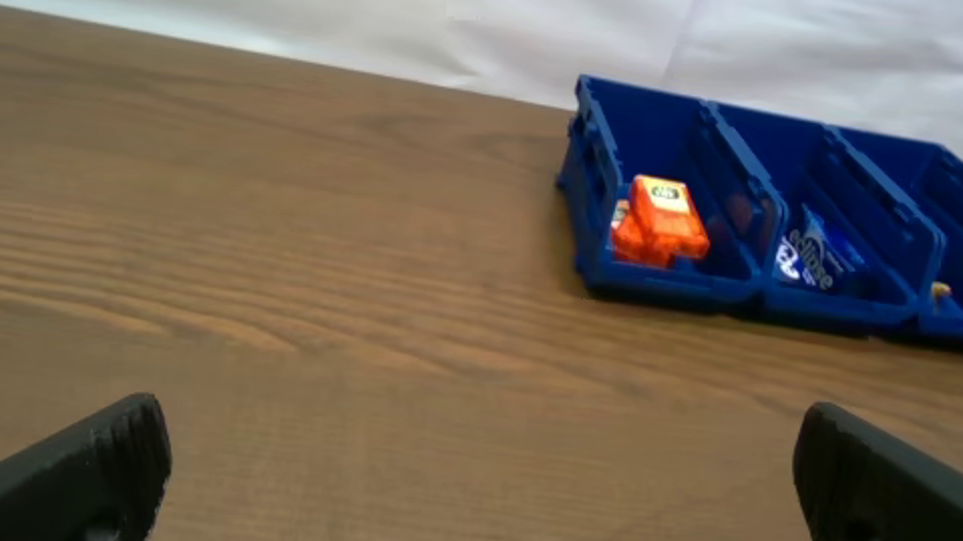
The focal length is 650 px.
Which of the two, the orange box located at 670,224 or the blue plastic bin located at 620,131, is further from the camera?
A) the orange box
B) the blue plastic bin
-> B
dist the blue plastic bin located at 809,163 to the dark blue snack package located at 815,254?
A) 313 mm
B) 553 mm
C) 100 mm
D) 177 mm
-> C
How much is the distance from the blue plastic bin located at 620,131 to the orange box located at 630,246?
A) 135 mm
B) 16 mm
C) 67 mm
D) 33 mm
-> A
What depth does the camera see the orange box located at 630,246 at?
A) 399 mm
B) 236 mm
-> A
